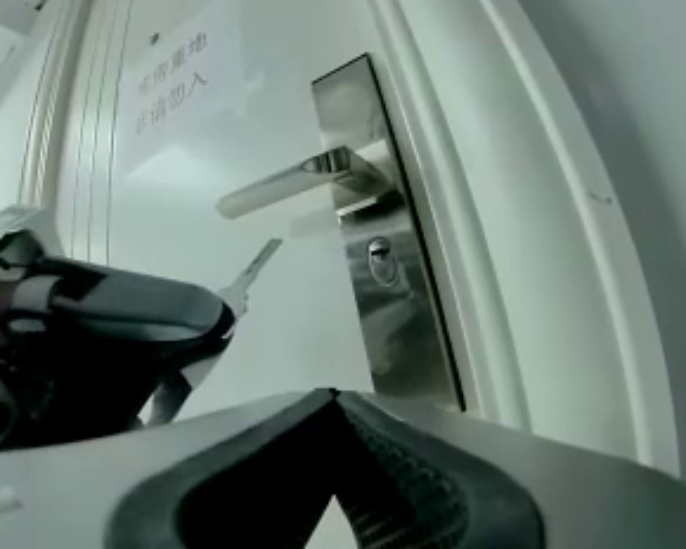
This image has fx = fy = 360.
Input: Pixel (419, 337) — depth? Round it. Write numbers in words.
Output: Twenty-seven centimetres.
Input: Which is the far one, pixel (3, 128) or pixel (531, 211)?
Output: Pixel (3, 128).
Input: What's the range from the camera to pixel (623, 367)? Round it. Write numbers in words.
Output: Seventeen centimetres.
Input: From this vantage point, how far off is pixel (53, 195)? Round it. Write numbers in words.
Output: Sixty-six centimetres.
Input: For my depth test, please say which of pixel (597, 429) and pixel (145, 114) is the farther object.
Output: Pixel (145, 114).
